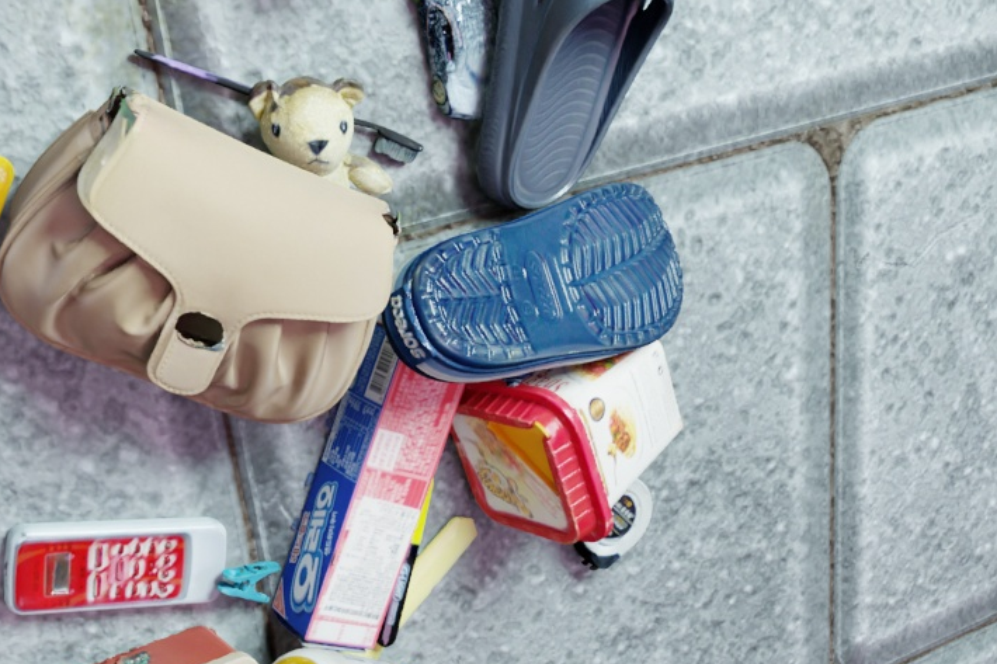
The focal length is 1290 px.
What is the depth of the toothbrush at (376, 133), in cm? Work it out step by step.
Opposite edges: (142, 49), (416, 157)
Physical size parallel to the image plane: about 17.1 cm
Apparent size = sqrt((416 - 142)^2 + (157 - 49)^2) = 295 px
Depth = focal length * physical size / apparent size = 1290 * 17.1 / 295 = 74.8 cm
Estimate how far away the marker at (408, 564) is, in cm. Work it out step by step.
Opposite edges: (435, 482), (384, 647)
Physical size parallel to the image plane: about 11.7 cm
Apparent size = sqrt((435 - 384)^2 + (647 - 482)^2) = 173 px
Depth = focal length * physical size / apparent size = 1290 * 11.7 / 173 = 87.2 cm
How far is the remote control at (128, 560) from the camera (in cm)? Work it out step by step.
Opposite edges: (3, 570), (225, 560)
Physical size parallel to the image plane: about 13.5 cm
Apparent size = sqrt((225 - 3)^2 + (570 - 560)^2) = 222 px
Depth = focal length * physical size / apparent size = 1290 * 13.5 / 222 = 78.4 cm
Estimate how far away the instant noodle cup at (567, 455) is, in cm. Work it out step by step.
Opposite edges: (465, 472), (683, 422)
Physical size parallel to the image plane: about 14.9 cm
Apparent size = sqrt((683 - 465)^2 + (472 - 422)^2) = 224 px
Depth = focal length * physical size / apparent size = 1290 * 14.9 / 224 = 85.8 cm
